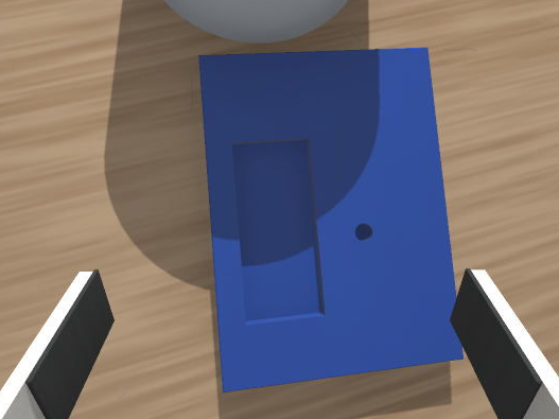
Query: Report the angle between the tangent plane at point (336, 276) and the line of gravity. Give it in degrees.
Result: 90
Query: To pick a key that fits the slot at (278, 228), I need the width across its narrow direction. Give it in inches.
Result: 1.2
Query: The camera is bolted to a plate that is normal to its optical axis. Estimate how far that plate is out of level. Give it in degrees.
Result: 7
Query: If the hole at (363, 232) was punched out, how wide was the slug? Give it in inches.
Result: 0.3
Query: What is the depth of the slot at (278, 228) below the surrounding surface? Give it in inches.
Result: 0.2
